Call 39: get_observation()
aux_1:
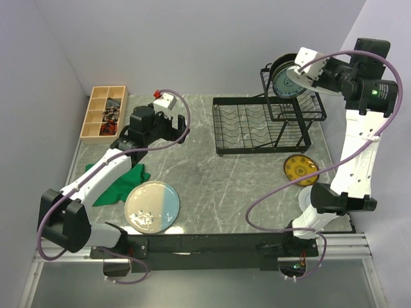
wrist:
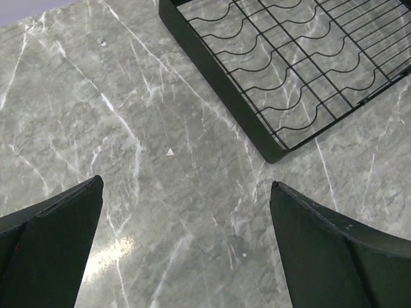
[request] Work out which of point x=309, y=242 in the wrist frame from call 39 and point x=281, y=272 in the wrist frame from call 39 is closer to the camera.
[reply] point x=309, y=242 in the wrist frame from call 39
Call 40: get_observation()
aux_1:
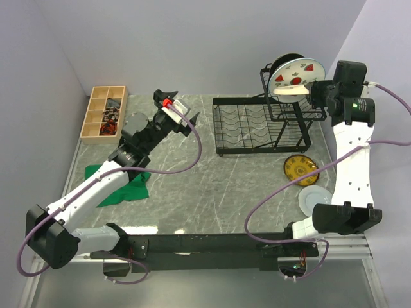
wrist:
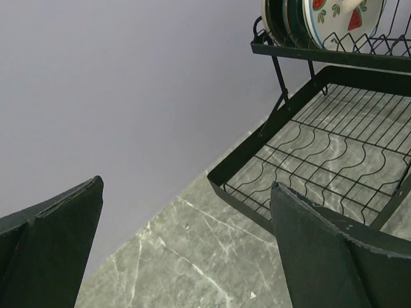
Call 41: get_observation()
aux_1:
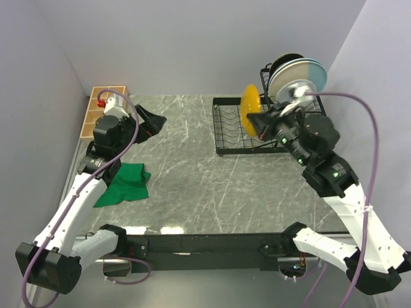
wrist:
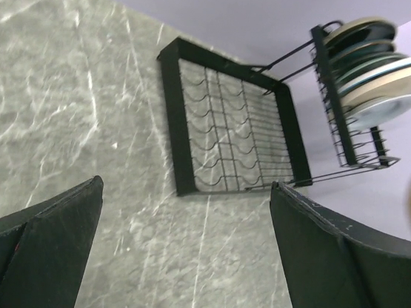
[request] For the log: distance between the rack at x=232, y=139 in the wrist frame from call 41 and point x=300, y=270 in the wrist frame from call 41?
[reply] 53.7 centimetres
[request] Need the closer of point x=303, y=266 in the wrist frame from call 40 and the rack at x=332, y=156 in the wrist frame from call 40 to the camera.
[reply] point x=303, y=266 in the wrist frame from call 40
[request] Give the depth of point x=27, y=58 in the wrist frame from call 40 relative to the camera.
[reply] 41.9 centimetres
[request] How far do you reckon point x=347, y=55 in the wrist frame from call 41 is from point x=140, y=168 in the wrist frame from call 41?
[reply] 41.6 centimetres
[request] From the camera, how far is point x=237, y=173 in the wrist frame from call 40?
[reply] 62.7 centimetres
